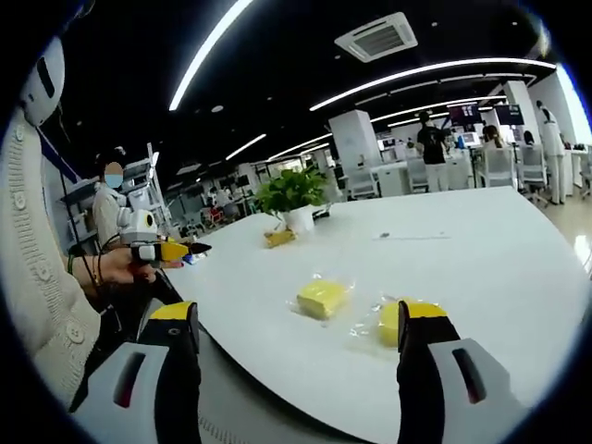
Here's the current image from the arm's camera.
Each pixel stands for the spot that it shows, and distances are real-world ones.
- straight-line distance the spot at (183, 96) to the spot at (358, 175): 3.3 m
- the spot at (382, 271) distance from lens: 0.5 m
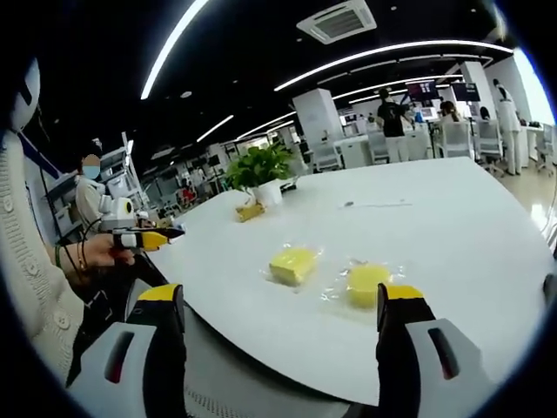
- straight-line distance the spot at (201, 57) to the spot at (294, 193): 2.7 m
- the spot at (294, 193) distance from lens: 1.1 m
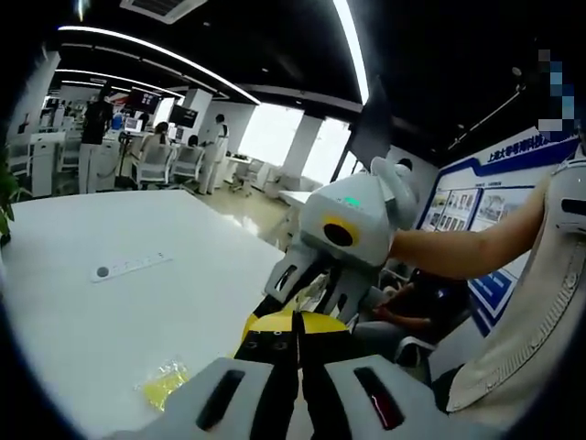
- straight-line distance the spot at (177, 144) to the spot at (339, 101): 3.4 m
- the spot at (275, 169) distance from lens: 5.2 m
